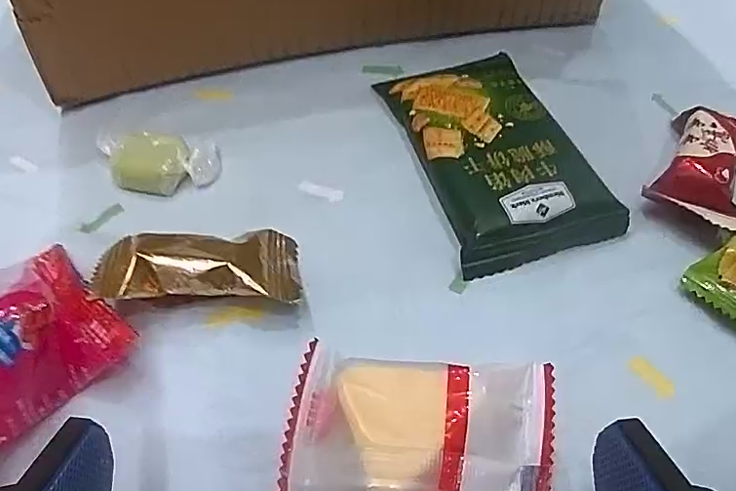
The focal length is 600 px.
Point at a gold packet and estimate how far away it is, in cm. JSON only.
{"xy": [193, 264], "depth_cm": 14.8}
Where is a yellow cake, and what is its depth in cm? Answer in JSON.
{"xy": [417, 440], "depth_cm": 12.4}
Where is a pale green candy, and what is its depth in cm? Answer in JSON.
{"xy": [151, 163], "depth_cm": 17.9}
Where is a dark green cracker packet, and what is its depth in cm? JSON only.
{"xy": [496, 168], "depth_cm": 16.7}
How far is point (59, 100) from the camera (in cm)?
20.6
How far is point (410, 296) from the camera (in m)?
0.16
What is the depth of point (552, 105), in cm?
19.9
